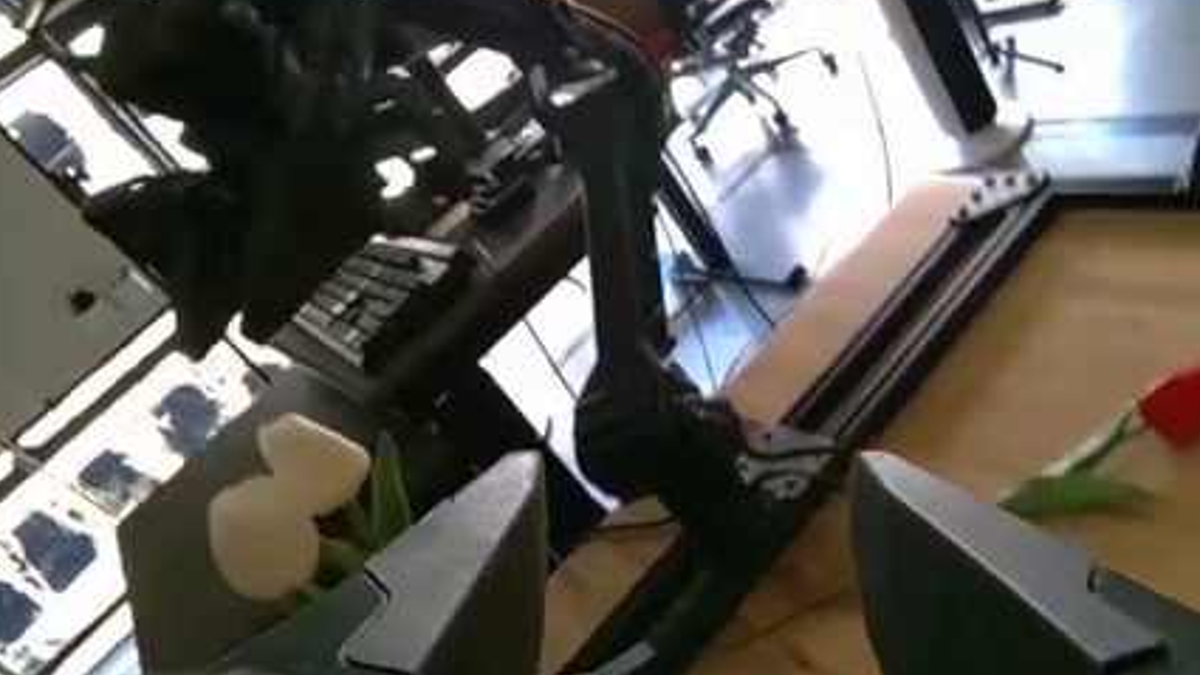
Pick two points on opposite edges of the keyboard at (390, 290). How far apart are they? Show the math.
True size ~ 15.6 cm
Endpoints: (333, 348), (439, 242)
Apparent size = sqrt((439 - 333)**2 + (348 - 242)**2) = 150 px
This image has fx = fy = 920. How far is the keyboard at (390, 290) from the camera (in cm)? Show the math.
Distance = focal length * true size / apparent size = 920 * 15.6 / 150 = 95.7 cm
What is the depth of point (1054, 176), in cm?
73.3
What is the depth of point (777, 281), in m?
2.69
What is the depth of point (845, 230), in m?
2.69
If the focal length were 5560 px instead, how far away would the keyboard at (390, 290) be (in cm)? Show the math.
Distance = focal length * true size / apparent size = 5560 * 15.6 / 150 = 578.2 cm
